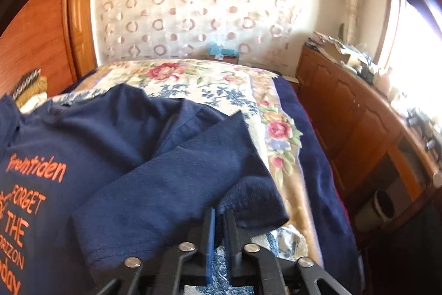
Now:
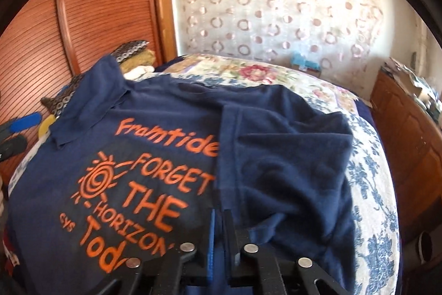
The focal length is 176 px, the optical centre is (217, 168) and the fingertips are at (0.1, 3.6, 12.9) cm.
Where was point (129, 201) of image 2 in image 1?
[7, 227]
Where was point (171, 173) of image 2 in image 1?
[25, 198]
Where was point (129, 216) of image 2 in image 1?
[7, 239]
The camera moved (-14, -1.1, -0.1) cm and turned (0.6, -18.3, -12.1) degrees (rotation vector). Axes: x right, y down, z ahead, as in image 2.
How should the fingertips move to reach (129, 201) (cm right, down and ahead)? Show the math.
Match in image 1: (7, 227)
Lens distortion: too large to triangulate
Estimated depth ≈ 15.5 cm
Right of the camera ≈ -8.7 cm
Down from the camera ≈ 3.3 cm
Offset = (right, down, depth) - fingertips = (-8.7, 3.3, 15.5) - (0.1, 3.6, 12.9) = (-8.8, -0.3, 2.6) cm
Between the fingers? no
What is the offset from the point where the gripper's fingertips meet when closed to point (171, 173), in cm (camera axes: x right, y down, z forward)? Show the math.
Match in image 1: (25, 198)
Lens distortion: too large to triangulate
Estimated depth ≈ 17.5 cm
Right of the camera = (x - centre x) · depth / focal length = (171 - 217) · 17.5 / 176 = -4.6 cm
Down from the camera = (y - centre y) · depth / focal length = (173 - 168) · 17.5 / 176 = 0.5 cm
Offset = (right, down, depth) - fingertips = (-4.6, 0.5, 17.5) - (0.1, 3.6, 12.9) = (-4.7, -3.1, 4.6) cm
Between the fingers? no
